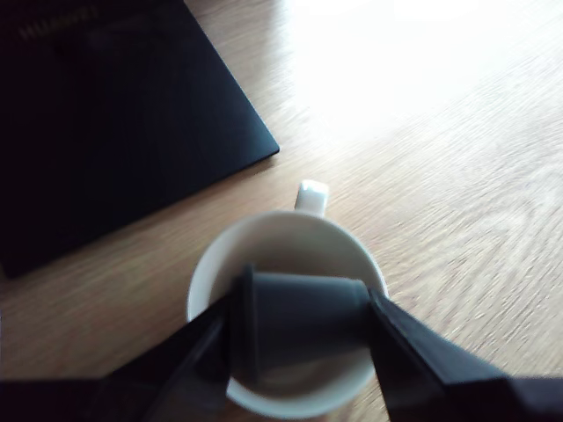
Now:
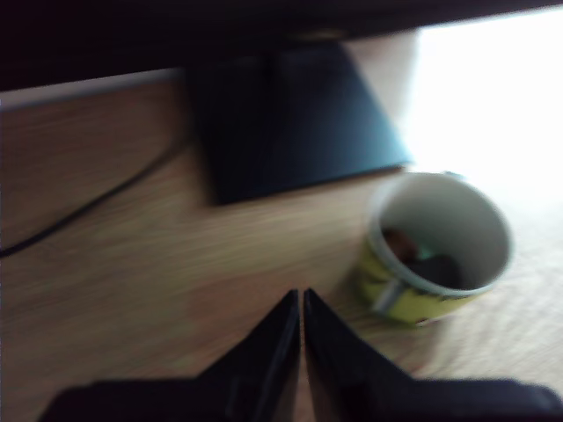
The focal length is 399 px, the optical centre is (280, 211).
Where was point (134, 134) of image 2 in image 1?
out of view
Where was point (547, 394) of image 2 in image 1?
on the gripper
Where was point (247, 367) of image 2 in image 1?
on the gripper
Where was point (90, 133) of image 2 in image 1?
out of view
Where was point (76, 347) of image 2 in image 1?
out of view
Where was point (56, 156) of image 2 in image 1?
out of view
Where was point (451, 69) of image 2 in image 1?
out of view
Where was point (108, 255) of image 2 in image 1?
out of view
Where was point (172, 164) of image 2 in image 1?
out of view
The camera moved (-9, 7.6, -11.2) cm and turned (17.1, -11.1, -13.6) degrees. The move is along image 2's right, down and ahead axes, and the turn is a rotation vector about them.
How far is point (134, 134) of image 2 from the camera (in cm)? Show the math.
Same point in image 1: out of view, so can't triangulate
Depth ≈ 41.6 cm
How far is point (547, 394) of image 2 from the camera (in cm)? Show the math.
Same point in image 1: it moves with the camera, so can't triangulate
Depth ≈ 5.4 cm
